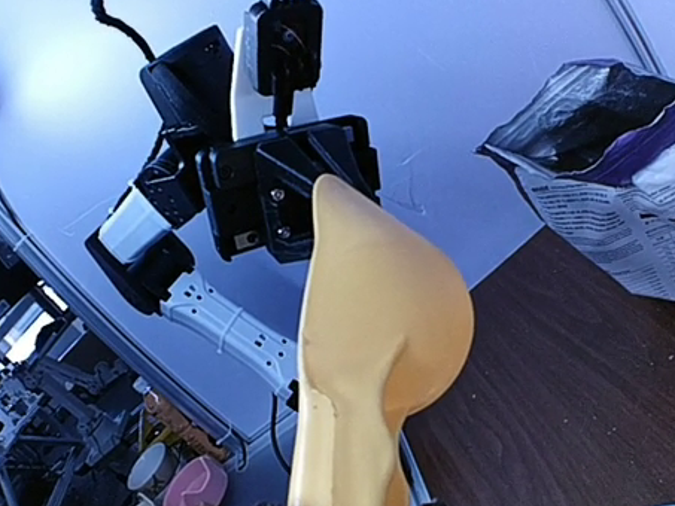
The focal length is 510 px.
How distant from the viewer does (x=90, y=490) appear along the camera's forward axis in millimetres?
3262

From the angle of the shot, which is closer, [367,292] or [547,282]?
[367,292]

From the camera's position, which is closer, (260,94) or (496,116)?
(260,94)

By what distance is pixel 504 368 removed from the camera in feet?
1.940

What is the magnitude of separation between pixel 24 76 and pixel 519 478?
84.5 centimetres

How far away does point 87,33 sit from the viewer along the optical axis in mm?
637

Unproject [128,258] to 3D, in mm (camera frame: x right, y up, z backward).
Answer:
(-240, -6, -549)

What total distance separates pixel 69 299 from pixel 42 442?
370.4 cm

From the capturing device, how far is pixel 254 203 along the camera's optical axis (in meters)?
0.274

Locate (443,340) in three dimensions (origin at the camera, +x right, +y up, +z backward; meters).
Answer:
(0.029, -0.024, -0.136)

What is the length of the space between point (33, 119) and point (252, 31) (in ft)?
2.019

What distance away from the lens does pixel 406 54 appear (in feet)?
2.351

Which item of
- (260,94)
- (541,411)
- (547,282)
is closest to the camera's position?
(260,94)

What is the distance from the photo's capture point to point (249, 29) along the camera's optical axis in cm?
22.3

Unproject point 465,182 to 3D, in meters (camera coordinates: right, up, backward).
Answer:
(0.204, 0.113, -0.785)

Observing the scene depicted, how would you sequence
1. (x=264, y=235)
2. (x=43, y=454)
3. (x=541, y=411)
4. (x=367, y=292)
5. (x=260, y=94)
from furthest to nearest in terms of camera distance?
(x=43, y=454)
(x=541, y=411)
(x=264, y=235)
(x=260, y=94)
(x=367, y=292)

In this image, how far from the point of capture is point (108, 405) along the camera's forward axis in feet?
4.208

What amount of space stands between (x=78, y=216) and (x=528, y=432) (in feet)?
2.257

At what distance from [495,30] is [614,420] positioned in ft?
1.960

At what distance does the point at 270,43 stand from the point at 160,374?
0.702m

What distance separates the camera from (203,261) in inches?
30.04

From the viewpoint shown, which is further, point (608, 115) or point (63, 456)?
point (63, 456)

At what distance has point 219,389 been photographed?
2.729ft
